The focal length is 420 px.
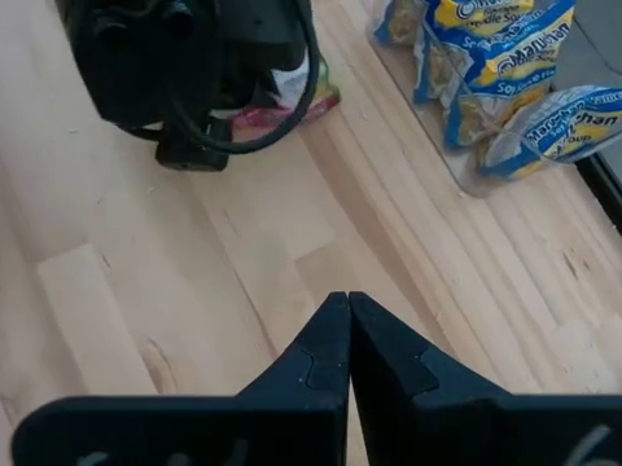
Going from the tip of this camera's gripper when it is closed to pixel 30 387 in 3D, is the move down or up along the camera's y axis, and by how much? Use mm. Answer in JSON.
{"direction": "down", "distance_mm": 90}

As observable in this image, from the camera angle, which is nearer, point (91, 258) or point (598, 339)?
point (91, 258)

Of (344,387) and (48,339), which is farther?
(48,339)

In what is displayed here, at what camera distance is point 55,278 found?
315mm

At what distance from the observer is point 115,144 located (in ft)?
1.17

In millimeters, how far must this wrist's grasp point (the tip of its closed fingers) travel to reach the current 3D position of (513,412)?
73

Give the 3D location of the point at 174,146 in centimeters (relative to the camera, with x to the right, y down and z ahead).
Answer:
(-9.1, -5.7, 27.8)

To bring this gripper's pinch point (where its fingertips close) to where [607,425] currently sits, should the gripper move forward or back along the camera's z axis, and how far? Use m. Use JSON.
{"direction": "back", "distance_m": 0.074}

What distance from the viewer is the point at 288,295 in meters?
0.35

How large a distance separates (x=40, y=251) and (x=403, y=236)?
0.996 feet

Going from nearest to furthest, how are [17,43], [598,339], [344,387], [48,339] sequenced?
[344,387] < [48,339] < [17,43] < [598,339]

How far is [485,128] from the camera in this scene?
411mm

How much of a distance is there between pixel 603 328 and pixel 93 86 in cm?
48.2

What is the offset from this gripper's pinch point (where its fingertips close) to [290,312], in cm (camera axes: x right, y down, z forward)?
(-2.8, 4.7, 24.0)

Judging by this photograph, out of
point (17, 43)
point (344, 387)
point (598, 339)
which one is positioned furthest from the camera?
point (598, 339)

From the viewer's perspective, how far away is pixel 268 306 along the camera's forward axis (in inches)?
13.63

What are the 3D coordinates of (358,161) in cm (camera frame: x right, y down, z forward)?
(4.6, -7.0, 40.6)

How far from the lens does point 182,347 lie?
1.055ft

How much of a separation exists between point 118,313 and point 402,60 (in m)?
0.37

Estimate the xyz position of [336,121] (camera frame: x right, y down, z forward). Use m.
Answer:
(0.025, -0.110, 0.413)

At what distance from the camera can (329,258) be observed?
1.216ft

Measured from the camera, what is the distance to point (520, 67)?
0.38 m

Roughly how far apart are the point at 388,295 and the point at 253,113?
0.20m

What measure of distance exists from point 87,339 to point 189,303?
77 millimetres

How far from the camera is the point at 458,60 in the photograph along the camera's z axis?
39.4 centimetres

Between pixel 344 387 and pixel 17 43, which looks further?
pixel 17 43

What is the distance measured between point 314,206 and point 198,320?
5.52 inches
